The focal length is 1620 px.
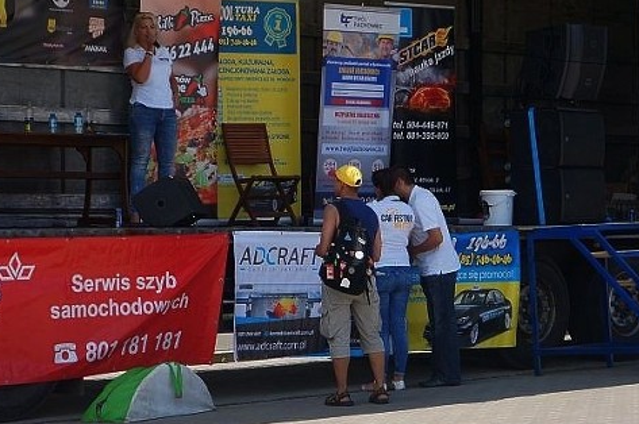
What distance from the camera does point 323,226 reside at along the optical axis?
11.7 meters

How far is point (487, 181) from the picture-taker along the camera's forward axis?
16.9 metres

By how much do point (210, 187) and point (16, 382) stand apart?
4585 millimetres

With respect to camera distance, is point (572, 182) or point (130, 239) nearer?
point (130, 239)

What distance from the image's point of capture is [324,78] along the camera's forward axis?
15629 mm

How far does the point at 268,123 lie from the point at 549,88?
2.67 metres

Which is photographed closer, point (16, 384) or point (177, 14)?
point (16, 384)

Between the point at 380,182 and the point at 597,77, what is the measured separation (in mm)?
3448

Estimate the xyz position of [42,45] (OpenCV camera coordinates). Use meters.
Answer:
(-2.36, -1.42, 13.70)

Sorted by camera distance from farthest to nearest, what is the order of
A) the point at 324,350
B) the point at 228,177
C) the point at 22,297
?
the point at 228,177 → the point at 324,350 → the point at 22,297

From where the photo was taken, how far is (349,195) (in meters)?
11.8

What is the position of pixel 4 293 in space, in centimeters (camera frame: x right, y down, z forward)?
(-207, 54, 1061)

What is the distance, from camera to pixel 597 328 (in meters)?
14.6

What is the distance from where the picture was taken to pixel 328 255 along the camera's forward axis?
11.6 m

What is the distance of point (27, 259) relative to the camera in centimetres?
1073

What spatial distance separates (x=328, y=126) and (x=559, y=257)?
8.59 ft

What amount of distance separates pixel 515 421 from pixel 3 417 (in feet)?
11.2

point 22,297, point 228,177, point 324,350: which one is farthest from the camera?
point 228,177

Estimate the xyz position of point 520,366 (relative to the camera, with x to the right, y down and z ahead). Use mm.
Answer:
(1782, 1369, 14520)

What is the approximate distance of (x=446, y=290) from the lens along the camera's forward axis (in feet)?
42.7

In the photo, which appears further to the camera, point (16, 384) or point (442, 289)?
point (442, 289)

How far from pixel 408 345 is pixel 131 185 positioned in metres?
2.78

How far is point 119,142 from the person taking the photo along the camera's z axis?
44.5 ft
